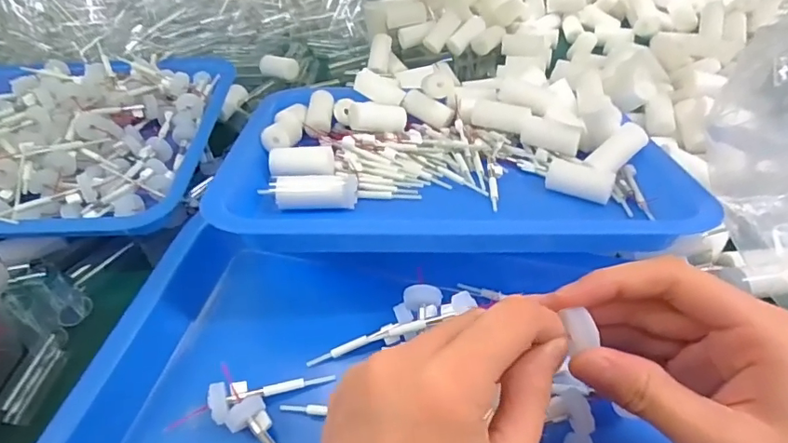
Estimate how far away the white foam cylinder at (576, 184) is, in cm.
33.9
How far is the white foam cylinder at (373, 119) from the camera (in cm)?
38.4
